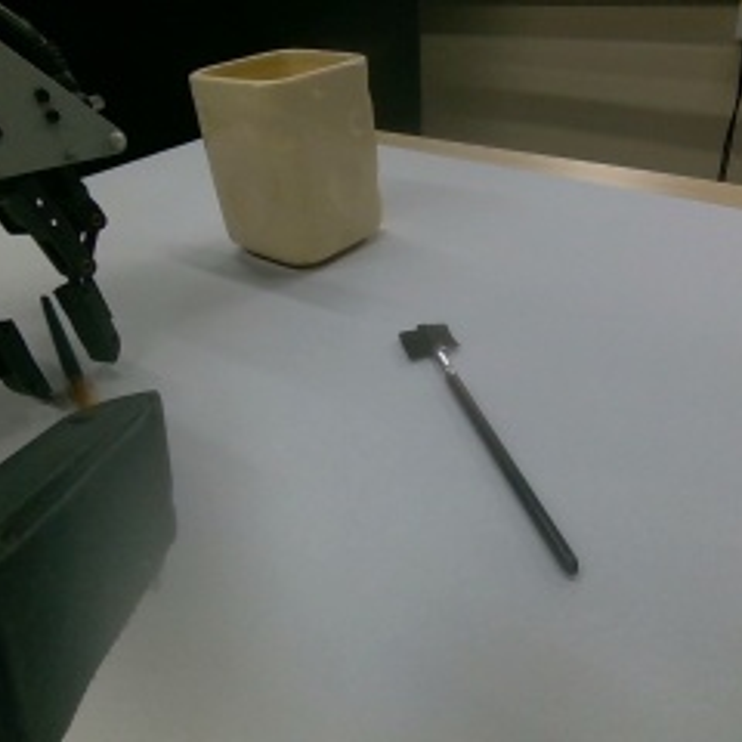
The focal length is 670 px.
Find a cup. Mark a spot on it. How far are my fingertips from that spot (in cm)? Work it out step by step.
Where the fingertips would meet: pixel (484, 422), depth ≈ 11.2 cm
Cup: pixel (285, 106), depth ≈ 35.5 cm
Forward = object depth - fingertip depth = 35.5 - 11.2 = 24.3 cm
Right of the fingertips ≈ -8.6 cm
Down from the fingertips ≈ -14.9 cm
Total distance = √(forward² + right² + down²) = √(24.3² + (-8.6)² + (-14.9)²) = 29.8 cm
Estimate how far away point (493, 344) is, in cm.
32.8
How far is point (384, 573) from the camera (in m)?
0.22
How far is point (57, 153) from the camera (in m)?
0.24
